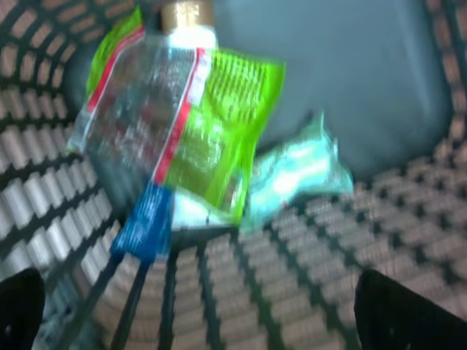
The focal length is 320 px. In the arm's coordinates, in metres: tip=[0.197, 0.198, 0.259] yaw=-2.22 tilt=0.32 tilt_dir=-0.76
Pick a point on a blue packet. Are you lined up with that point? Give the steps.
Blue packet: pixel (142, 239)
Where the gripper would land: (186, 188)
Gap right in the picture ≈ -0.041 m
Gap up in the picture ≈ -0.055 m
Picture right, in the arm's axes = (cos(yaw), sin(yaw)) = (cos(-2.22), sin(-2.22)) = (-0.605, -0.797)
Picture up, in the arm's axes = (-sin(yaw), cos(yaw)) = (0.797, -0.605)
Move = gap right × picture right + gap up × picture up = -0.041 × (-0.605, -0.797) + (-0.055) × (0.797, -0.605) = (-0.019, 0.066) m
Goal = tip + move = (0.197, 0.198) + (-0.019, 0.066) = (0.178, 0.264) m
Distance to move = √((-0.019)² + 0.066²) = 0.069 m
Lined up (within 0.02 m)? 0.069 ≥ 0.02, so no
